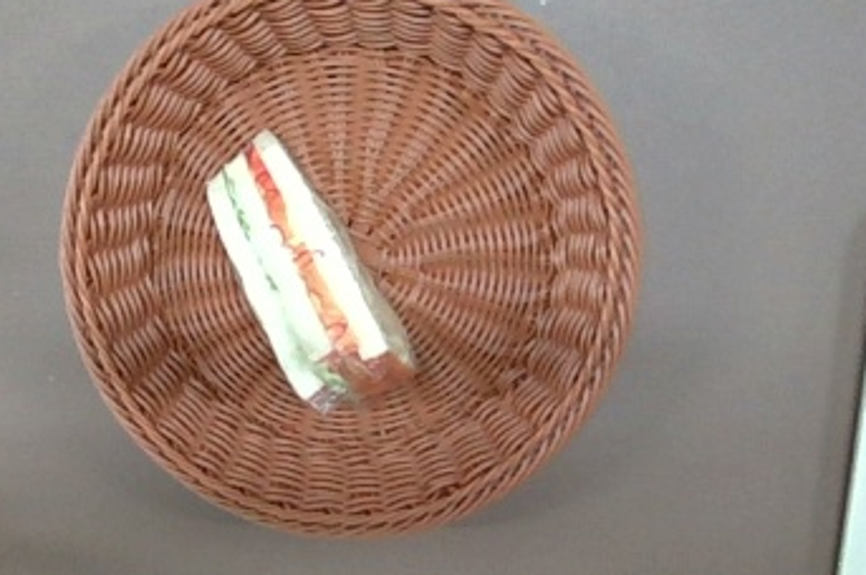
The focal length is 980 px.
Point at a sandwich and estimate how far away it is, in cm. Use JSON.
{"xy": [309, 286], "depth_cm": 45.1}
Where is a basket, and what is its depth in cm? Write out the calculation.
Location: (516, 213)
Edges: (61, 244), (640, 244)
Apparent size = 640 - 61 = 579 px
Actual size: about 29.0 cm
Depth = focal length * actual size / apparent size = 980 * 29.0 / 579 = 49.1 cm
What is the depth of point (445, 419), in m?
0.554
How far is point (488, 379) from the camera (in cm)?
54.6
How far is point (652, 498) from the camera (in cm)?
57.8
